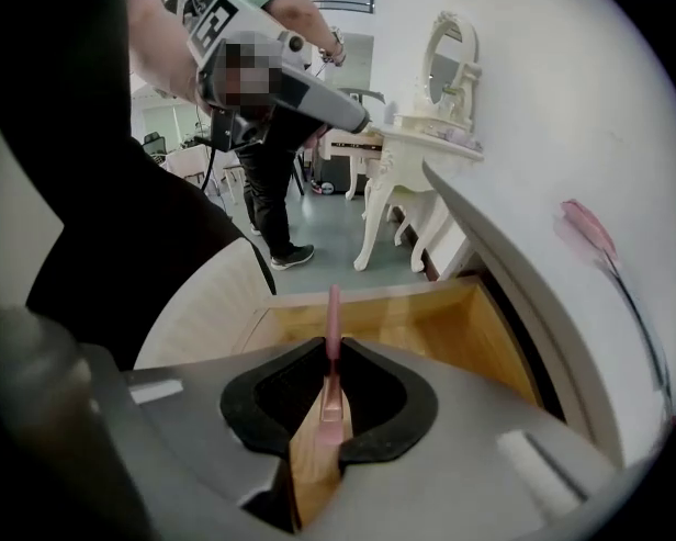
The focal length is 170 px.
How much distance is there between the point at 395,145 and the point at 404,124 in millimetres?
702

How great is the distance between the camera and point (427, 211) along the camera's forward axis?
976 millimetres

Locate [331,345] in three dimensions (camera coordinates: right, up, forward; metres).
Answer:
(-0.004, -0.049, 0.104)

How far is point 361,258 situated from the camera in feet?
3.25

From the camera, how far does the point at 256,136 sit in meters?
0.14

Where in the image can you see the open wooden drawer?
(436, 330)

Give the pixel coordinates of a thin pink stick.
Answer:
(333, 335)

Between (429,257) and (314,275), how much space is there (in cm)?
74.9

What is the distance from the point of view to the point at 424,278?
1.02 meters

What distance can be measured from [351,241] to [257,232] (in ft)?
2.48

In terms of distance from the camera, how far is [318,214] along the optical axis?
1474mm

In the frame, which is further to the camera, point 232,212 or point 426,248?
point 232,212

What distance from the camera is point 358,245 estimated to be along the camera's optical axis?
1.21 m

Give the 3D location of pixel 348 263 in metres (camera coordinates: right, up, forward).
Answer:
(0.068, 0.043, 1.083)

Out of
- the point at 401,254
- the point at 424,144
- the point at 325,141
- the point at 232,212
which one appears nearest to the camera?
the point at 424,144

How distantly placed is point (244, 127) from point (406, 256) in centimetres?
119.2

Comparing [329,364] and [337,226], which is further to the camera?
[337,226]

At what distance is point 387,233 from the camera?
4.349 ft

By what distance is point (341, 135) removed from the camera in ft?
1.98
